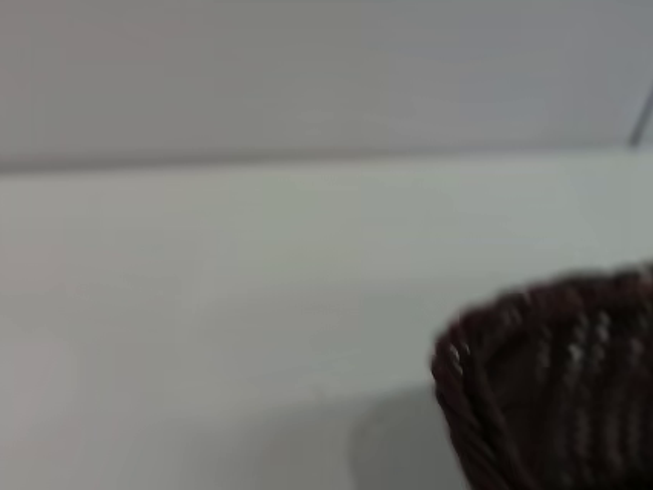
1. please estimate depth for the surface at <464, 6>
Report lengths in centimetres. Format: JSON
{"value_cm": 55.4}
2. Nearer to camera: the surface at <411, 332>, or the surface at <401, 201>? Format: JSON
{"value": "surface at <411, 332>"}
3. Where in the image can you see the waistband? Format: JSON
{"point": null}
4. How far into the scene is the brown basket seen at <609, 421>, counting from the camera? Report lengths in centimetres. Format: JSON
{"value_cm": 40.6}
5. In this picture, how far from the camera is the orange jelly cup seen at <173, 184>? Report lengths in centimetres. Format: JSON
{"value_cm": null}
